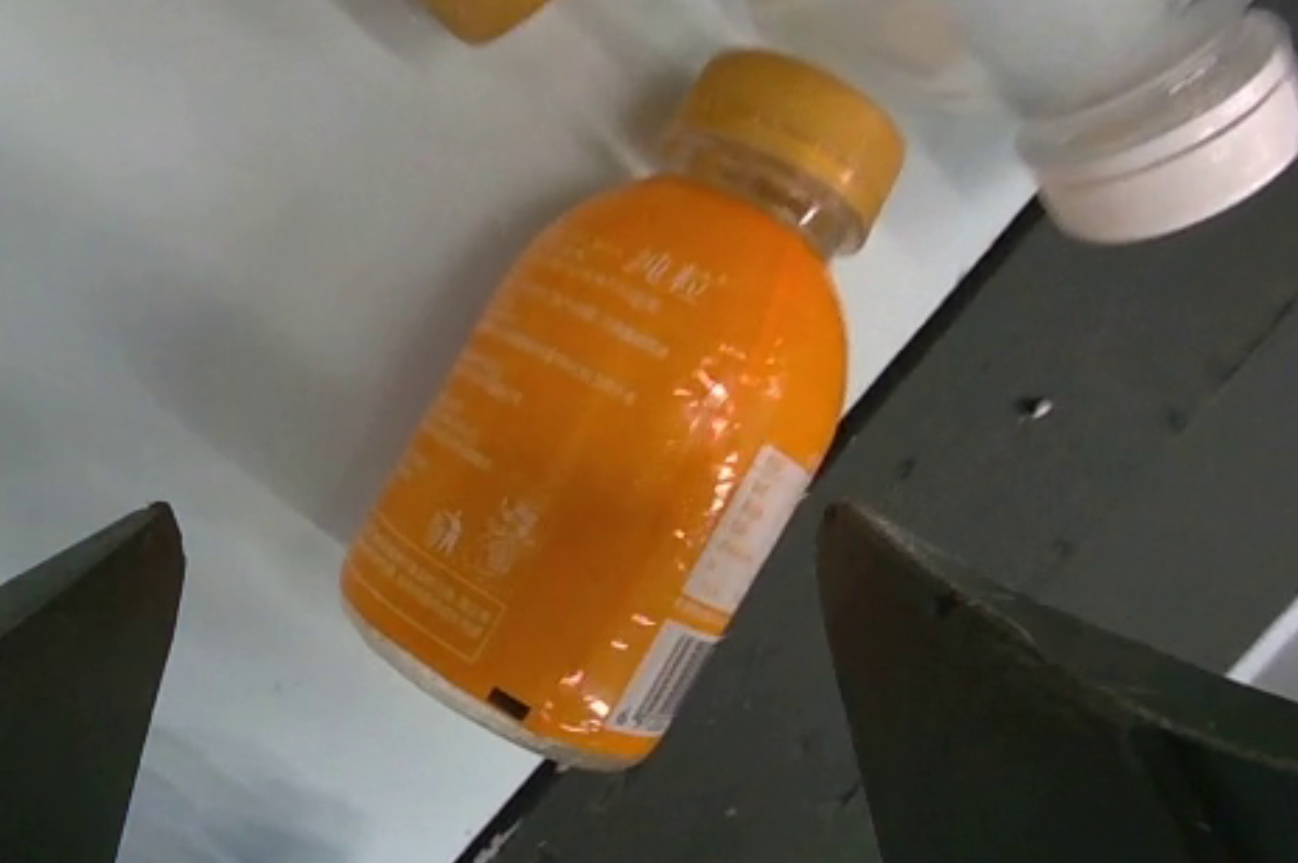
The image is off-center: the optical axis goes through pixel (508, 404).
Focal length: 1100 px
Estimate the offset from the camera to the small orange bottle in inches, expressed along x right, y down, z forward. (0.6, 0.4, 6.5)
